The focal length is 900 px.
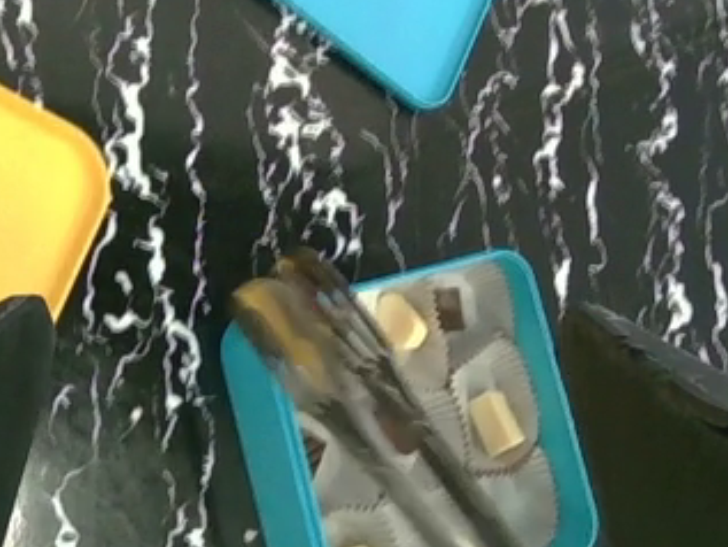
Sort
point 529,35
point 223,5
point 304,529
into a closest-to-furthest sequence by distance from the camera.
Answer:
point 304,529, point 223,5, point 529,35

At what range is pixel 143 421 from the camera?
45.7 cm

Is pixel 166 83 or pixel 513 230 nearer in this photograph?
pixel 166 83

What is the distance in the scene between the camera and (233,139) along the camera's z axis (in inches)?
20.04

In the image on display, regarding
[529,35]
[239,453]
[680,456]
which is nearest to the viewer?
[680,456]

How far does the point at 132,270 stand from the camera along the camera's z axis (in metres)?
0.464

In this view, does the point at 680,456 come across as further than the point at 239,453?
No

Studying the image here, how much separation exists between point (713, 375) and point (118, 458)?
38.2 centimetres

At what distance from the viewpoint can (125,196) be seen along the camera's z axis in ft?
1.534

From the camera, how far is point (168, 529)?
1.498 feet

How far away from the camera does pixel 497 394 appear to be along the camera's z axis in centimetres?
55.3

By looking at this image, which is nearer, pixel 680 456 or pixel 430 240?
pixel 680 456

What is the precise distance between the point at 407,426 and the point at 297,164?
23.8 centimetres

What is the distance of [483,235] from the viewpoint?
0.605 meters

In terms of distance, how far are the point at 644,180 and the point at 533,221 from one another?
130 mm

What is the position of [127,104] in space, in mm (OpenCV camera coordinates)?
(-129, -92, 475)

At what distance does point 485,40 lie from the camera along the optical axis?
25.00 inches

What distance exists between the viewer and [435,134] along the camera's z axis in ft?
1.951

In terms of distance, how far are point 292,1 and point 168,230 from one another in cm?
16.6

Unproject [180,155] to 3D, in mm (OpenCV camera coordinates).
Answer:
(-102, -66, 489)

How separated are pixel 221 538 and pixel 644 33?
0.527 meters

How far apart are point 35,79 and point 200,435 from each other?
0.204 m

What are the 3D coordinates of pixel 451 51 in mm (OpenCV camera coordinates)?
(59, -152, 609)
